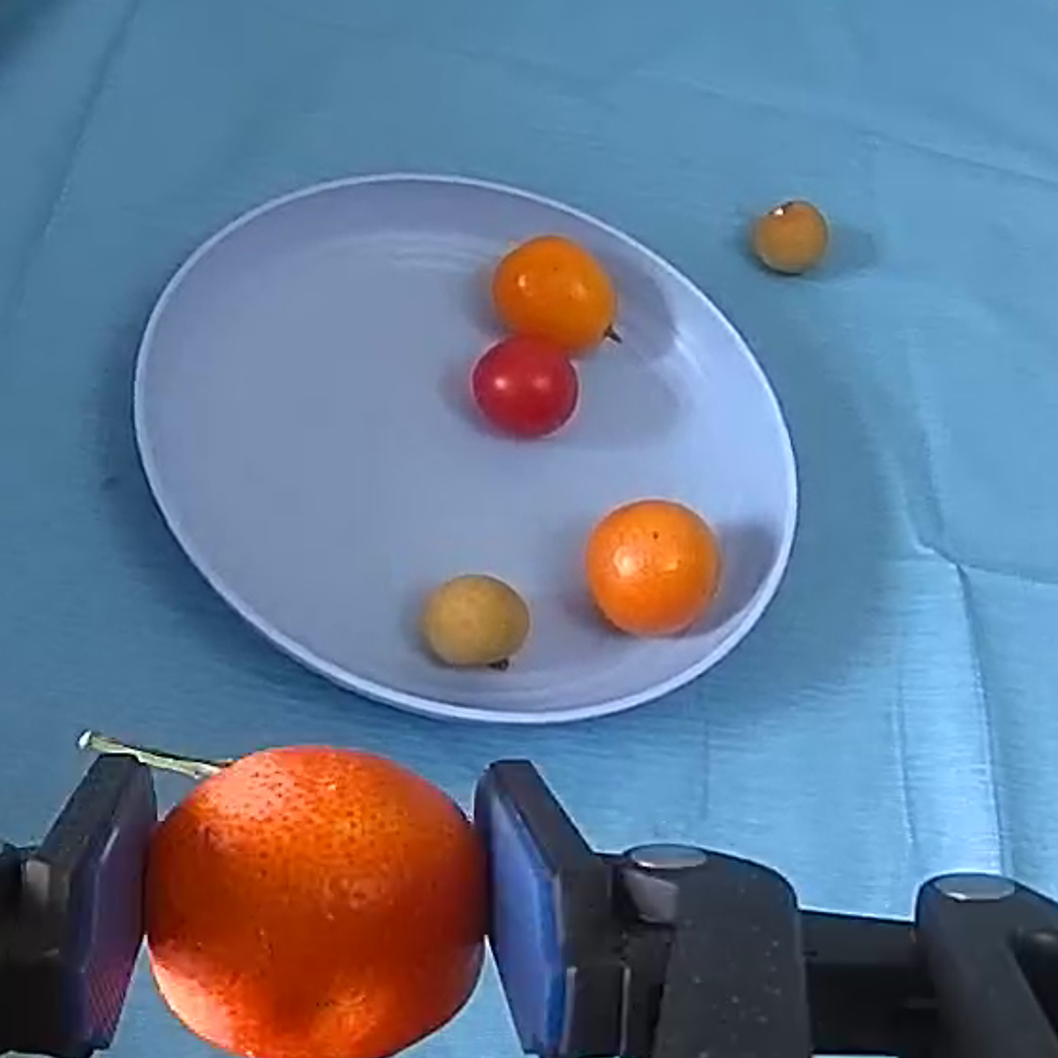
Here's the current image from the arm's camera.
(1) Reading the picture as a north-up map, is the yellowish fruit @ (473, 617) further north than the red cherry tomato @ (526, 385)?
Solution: no
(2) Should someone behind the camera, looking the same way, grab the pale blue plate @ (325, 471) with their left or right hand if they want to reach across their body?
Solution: right
